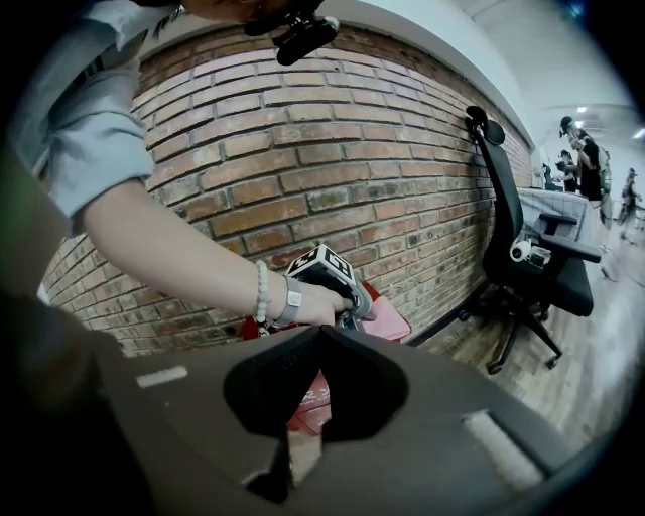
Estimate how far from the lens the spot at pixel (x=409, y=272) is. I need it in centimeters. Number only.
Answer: 53.1
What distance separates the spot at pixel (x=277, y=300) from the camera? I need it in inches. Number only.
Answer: 5.7
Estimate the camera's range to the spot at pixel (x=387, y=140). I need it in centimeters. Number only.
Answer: 37.8
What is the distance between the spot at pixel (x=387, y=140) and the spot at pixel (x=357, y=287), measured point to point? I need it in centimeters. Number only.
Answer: 45.1
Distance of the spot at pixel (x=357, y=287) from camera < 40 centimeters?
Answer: Yes.
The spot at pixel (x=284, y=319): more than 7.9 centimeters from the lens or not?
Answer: Yes.
